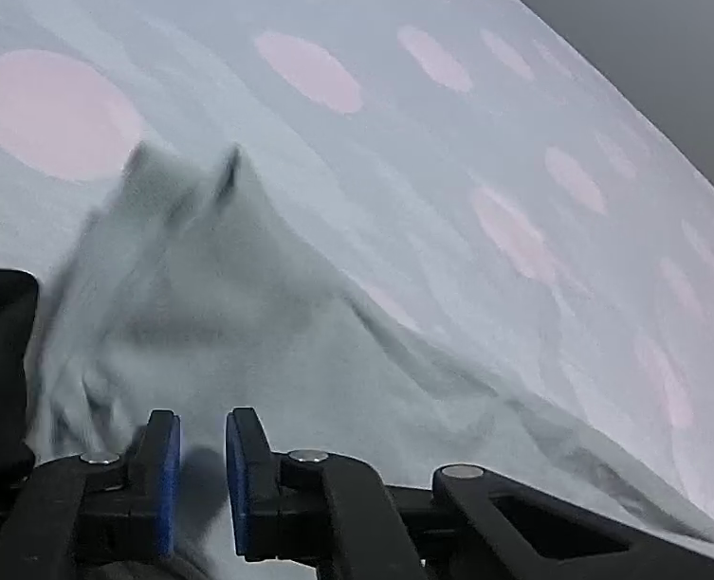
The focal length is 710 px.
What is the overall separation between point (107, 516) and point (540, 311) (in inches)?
12.99

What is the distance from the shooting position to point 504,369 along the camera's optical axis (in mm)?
332

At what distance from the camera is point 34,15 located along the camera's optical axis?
0.28m

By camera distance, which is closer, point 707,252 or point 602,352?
point 602,352

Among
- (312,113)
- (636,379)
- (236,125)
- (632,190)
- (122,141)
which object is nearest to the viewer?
(122,141)

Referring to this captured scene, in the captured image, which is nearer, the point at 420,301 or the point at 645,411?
the point at 420,301

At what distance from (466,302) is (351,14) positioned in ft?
0.87

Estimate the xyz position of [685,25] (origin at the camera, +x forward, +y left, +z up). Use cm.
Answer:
(157.9, -86.6, 63.9)

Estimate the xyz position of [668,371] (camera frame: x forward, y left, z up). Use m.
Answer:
(0.466, -0.223, -0.058)

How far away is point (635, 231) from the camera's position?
0.60 meters

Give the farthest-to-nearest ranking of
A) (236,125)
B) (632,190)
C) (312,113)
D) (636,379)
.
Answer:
1. (632,190)
2. (636,379)
3. (312,113)
4. (236,125)

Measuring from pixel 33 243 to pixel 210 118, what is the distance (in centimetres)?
12.4

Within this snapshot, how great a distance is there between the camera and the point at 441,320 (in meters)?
0.32

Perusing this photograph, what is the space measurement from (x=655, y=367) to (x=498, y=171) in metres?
0.17

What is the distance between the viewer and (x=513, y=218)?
44.0 centimetres

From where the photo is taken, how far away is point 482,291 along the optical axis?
14.25 inches

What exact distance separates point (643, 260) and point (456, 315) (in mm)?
308

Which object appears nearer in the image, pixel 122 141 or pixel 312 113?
pixel 122 141

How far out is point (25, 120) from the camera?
9.38 inches

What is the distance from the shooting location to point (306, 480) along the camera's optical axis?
0.354 ft

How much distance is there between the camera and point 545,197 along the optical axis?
0.50 metres

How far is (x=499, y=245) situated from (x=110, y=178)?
233mm

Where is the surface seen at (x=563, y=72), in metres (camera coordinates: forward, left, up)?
(0.817, -0.262, 0.258)
